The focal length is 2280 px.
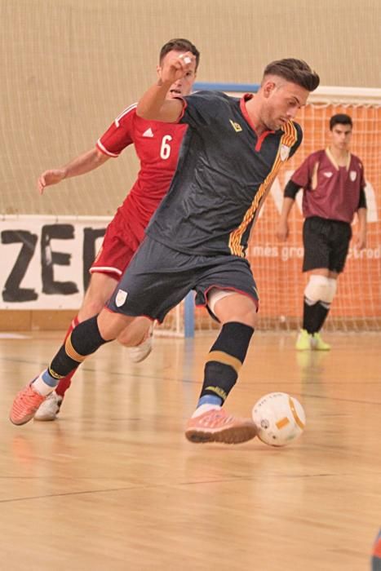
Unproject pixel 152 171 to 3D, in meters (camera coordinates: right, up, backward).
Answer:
(-0.18, 0.54, -10.83)

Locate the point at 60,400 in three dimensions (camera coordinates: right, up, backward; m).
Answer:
(-0.55, -0.48, -9.61)

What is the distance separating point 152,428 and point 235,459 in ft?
4.93

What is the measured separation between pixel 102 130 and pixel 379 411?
502 inches

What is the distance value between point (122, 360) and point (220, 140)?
7.65m

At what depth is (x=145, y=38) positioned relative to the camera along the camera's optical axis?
76.5 feet

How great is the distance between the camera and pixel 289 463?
754 centimetres

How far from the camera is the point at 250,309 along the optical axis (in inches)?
325

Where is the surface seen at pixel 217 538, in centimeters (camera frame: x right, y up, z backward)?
(6, -58, -525)

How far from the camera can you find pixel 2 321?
71.0ft

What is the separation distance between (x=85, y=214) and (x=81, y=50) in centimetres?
168

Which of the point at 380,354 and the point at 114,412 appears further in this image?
the point at 380,354

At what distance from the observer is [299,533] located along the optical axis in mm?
5410

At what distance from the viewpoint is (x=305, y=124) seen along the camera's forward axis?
73.0 feet

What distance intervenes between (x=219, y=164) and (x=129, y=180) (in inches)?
571

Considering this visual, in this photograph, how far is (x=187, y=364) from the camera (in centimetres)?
1507

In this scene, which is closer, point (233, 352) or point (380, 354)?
point (233, 352)

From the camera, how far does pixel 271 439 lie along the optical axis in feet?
26.5

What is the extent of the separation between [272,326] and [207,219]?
13.7 meters

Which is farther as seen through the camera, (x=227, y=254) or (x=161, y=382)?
(x=161, y=382)

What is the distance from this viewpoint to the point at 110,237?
10421 mm

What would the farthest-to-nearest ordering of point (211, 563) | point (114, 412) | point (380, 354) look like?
1. point (380, 354)
2. point (114, 412)
3. point (211, 563)

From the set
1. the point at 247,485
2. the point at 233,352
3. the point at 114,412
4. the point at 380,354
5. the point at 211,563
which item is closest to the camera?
the point at 211,563
